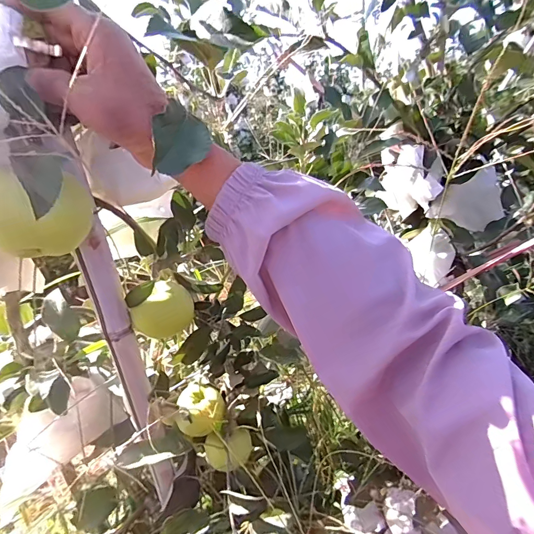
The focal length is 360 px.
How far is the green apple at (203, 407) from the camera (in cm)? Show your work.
Opposite edges: (196, 383), (196, 437)
True size ≈ 6.8 cm
Size in the image = 437 - 383 = 54 px
Distance = focal length * true size / size in the image = 360 * 6.8 / 54 = 45.3 cm
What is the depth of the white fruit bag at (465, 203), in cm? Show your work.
Opposite edges: (426, 216), (497, 178)
True size ≈ 15.6 cm
Size in the image = sqrt((497 - 426)^2 + (216 - 178)^2) = 81 px
Distance = focal length * true size / size in the image = 360 * 15.6 / 81 = 69.3 cm
